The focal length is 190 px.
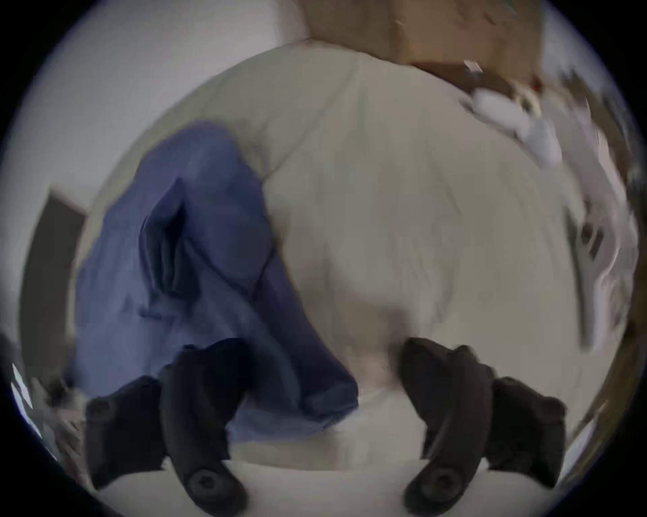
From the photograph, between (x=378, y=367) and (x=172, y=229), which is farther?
(x=172, y=229)

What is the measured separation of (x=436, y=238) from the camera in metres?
0.101

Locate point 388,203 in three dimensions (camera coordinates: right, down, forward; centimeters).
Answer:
(4.0, -3.4, 11.1)

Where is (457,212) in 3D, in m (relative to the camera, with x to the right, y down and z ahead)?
(0.087, -0.030, 0.103)

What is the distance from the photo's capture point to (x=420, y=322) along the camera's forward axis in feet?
0.298

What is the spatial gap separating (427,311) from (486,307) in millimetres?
42

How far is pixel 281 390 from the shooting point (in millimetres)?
87

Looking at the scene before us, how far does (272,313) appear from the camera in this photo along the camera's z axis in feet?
0.333

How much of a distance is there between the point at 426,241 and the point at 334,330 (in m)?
0.073

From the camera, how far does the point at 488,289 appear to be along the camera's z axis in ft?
0.288

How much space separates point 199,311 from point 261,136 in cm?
15.8

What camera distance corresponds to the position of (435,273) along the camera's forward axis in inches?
3.79

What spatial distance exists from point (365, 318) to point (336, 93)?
0.719ft

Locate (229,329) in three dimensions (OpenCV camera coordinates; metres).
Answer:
(-0.055, 0.042, 0.100)

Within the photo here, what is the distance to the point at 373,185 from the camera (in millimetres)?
116

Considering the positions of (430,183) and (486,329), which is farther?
(430,183)

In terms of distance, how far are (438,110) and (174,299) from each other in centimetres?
28.4

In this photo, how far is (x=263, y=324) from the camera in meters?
0.099

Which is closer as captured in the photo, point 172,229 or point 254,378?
point 254,378

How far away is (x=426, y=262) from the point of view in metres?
0.099

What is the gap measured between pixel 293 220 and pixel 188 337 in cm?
10.6
